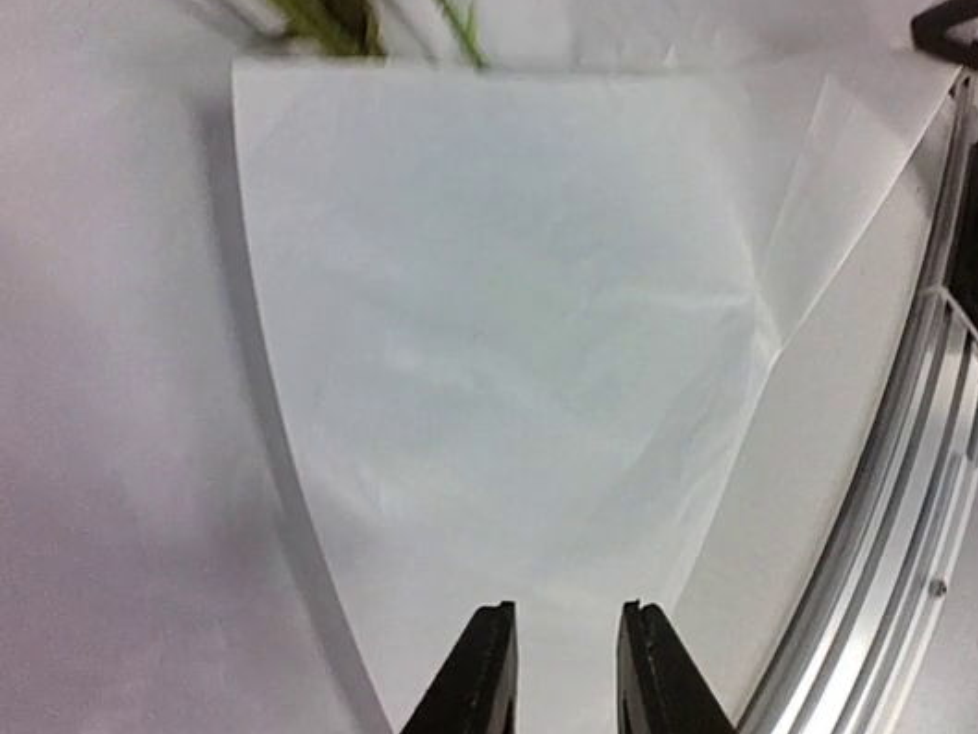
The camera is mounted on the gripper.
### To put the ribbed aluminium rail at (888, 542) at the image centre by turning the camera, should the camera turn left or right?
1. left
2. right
2. right

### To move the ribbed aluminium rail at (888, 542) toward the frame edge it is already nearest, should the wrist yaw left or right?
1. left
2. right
1. left

